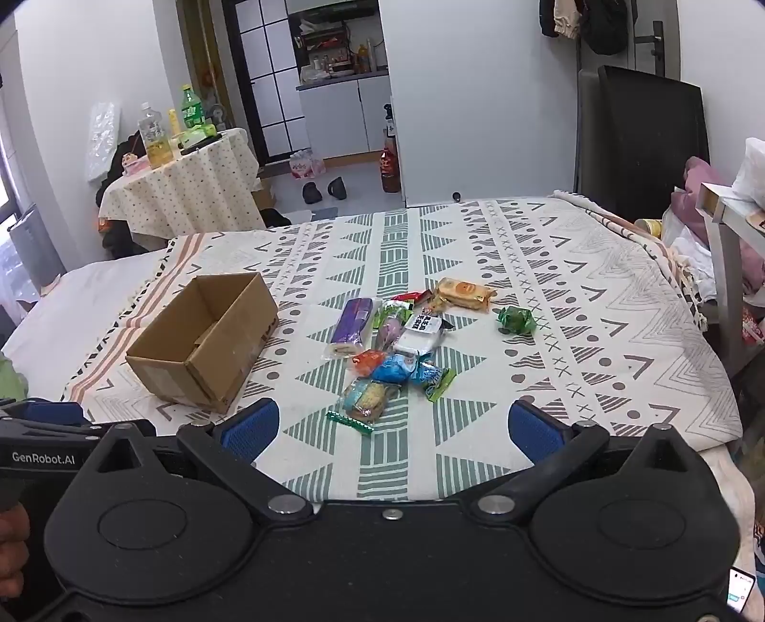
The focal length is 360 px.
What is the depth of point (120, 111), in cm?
130.3
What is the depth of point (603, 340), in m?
0.43
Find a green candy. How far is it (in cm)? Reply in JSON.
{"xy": [519, 320], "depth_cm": 45.9}
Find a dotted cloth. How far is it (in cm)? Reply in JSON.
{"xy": [200, 193], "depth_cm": 97.5}
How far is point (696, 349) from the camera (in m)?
0.36
